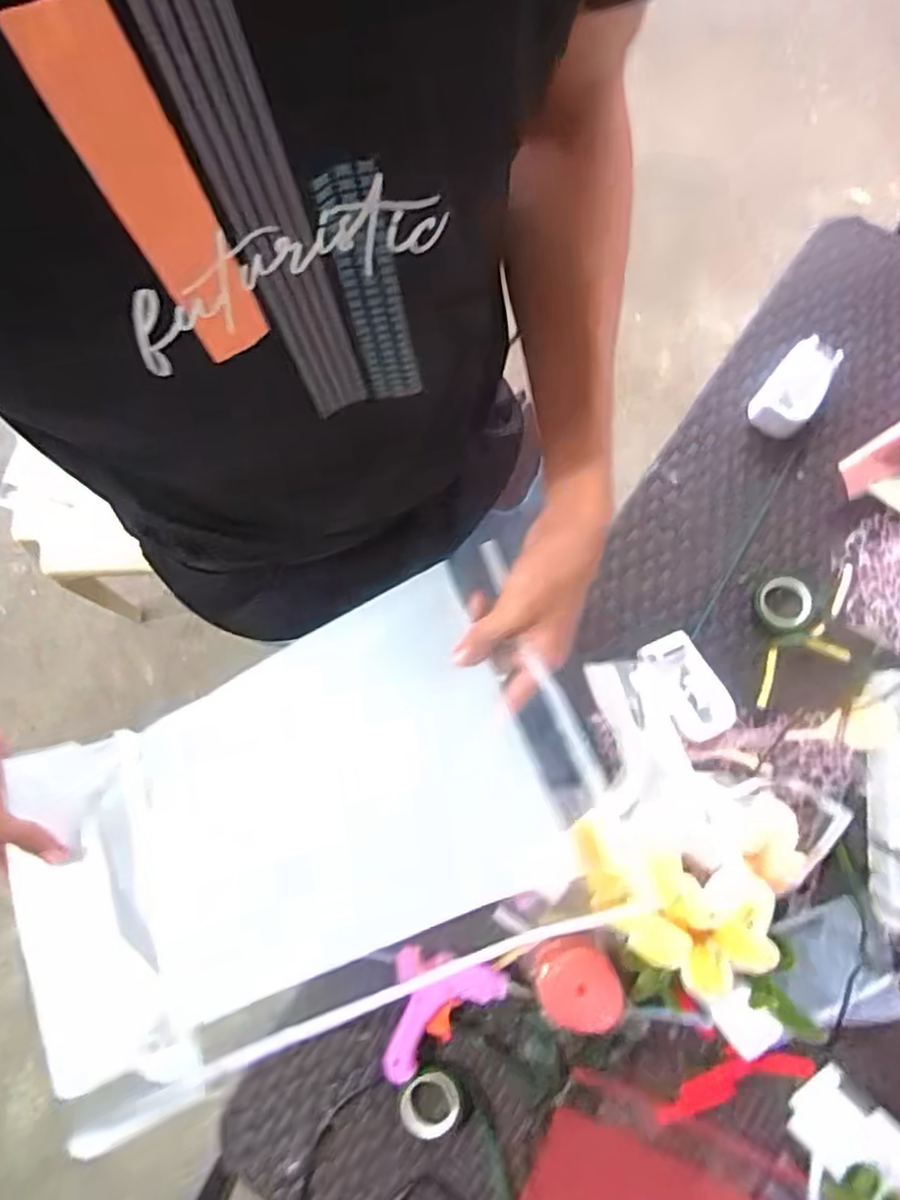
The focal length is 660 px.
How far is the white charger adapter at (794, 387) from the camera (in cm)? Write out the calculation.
Opposite edges: (830, 346), (762, 435)
True span ≈ 12.2 cm
Apparent span = √((830 - 762)² + (435 - 346)²) = 112 px
Distance = focal length · true span / apparent span = 660 · 12.2 / 112 = 71.9 cm
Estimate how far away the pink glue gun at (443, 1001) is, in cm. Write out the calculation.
Opposite edges: (408, 945), (408, 1083)
True span ≈ 13.5 cm
Apparent span = 1083 - 945 = 138 px
Distance = focal length · true span / apparent span = 660 · 13.5 / 138 = 64.6 cm
